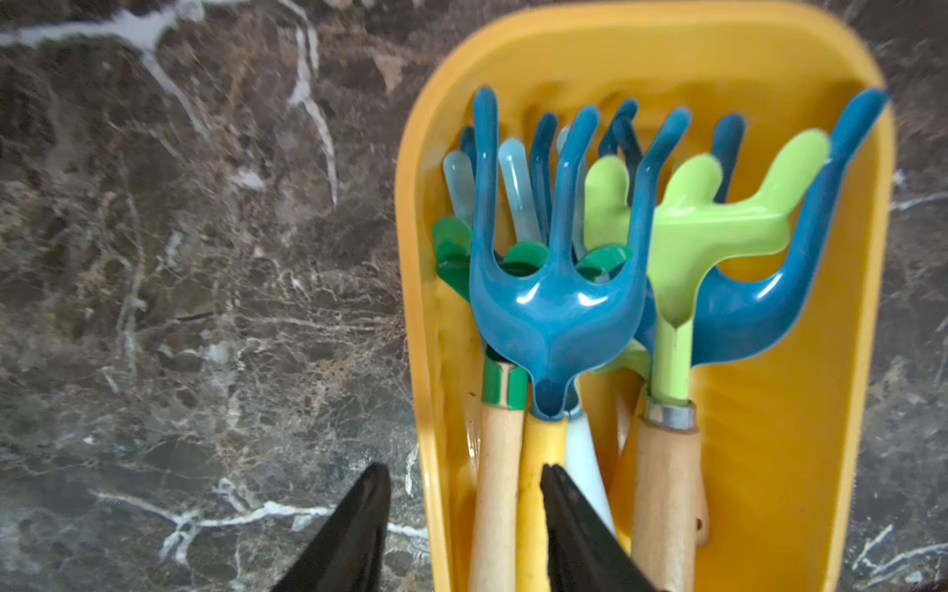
- the blue hand rake at (554, 308) vert. offset from the gripper's centerline, wrist cam: Up by 3.7 cm.
- the blue hand rake at (554, 308) left-right offset from the jaws: Right by 2.8 cm.
- the blue hand rake at (554, 308) ahead of fingertips along the tool axis: 3.0 cm.
